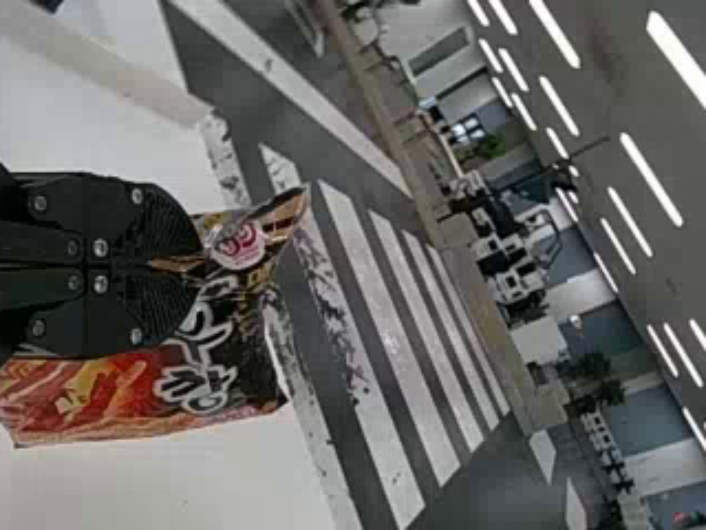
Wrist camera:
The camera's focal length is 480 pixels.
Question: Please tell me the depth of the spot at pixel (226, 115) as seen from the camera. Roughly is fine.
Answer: 269 cm.

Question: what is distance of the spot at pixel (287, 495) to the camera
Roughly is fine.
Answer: 53 cm.

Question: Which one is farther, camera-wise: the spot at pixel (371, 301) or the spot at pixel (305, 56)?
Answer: The spot at pixel (305, 56).

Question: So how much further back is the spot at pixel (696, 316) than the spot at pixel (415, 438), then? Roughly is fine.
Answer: 400 cm.

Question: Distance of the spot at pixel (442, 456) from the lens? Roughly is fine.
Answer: 318 cm.

